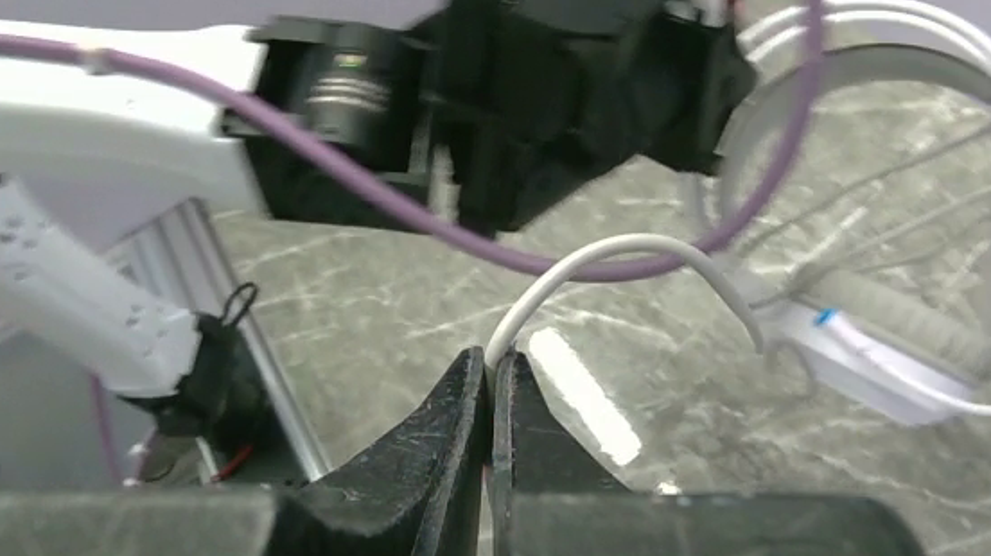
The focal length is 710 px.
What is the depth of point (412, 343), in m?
0.673
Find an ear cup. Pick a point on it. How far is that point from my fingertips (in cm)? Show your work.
Where the fingertips would meet: pixel (492, 363), depth ≈ 14.9 cm
Ear cup: pixel (896, 320), depth ≈ 32.6 cm
Ahead = object depth - fingertip depth = 32.6 - 14.9 = 17.7 cm
Right of the fingertips ≈ 18.1 cm
Down from the fingertips ≈ 0.2 cm
Total distance = sqrt(ahead^2 + right^2 + down^2) = sqrt(17.7^2 + 18.1^2 + 0.2^2) = 25.3 cm
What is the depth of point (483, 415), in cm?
11.4
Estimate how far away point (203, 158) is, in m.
0.272
